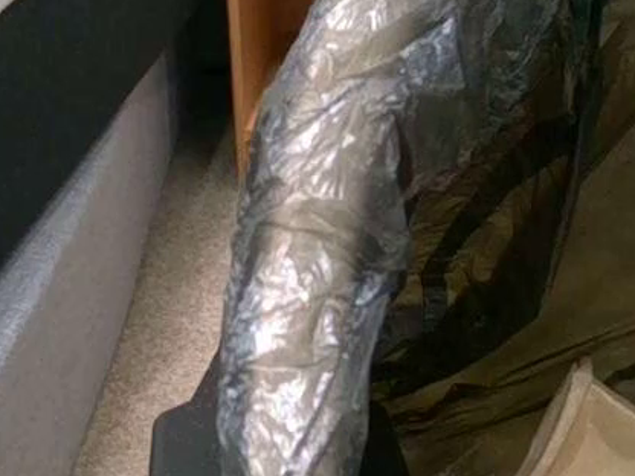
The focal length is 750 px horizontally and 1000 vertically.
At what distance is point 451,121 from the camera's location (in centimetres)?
13.5

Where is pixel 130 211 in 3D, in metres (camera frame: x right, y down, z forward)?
(-0.204, -0.022, 0.792)

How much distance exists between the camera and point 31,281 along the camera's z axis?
52.9 centimetres

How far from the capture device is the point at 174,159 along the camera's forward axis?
1044mm

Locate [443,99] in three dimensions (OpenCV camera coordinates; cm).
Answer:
(2.0, -1.7, 13.2)

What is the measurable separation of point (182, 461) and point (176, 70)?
3.107ft

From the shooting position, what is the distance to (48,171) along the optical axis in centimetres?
57.2

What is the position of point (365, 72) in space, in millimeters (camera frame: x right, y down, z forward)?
(7, -20, 125)

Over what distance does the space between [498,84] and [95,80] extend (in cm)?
56.2

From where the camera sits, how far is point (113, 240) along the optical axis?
727 millimetres

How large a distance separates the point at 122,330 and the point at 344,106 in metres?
0.69

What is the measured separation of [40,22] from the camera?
0.54m

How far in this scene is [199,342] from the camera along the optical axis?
77.1cm

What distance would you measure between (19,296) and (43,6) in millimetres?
166

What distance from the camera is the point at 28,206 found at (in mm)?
545

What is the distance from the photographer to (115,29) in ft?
2.25

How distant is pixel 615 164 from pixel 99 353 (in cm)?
56.2
